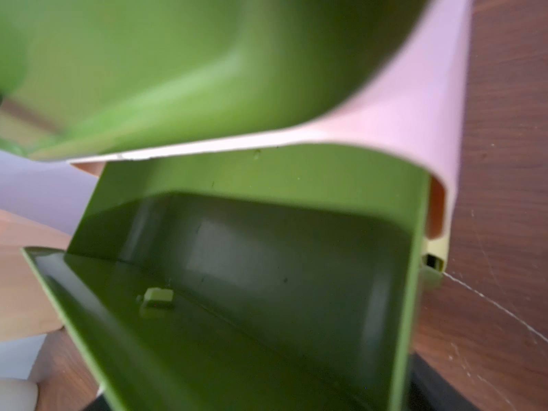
> From the camera, how far is the surface at [489, 82] in centimetres?
17.0
> what depth is the surface at [436, 345] at
I need it in centimetres.
13.5
> Checking: how far is the surface at [193, 331] from my camera right now in centimetres?
9.9
> Depth order question: does the surface at [504, 194] come after the surface at [16, 180] going away from the camera?
no
> Estimate the distance from the camera to the surface at [478, 130]. I need it in centimetres.
16.2
> Is the surface at [16, 298] more distant from the camera than 25 cm?
yes
> The surface at [489, 82] from the surface at [16, 298], distance in centimetres?
59.5
> The surface at [16, 180] to the surface at [504, 194], how far in centimetres?
69.6
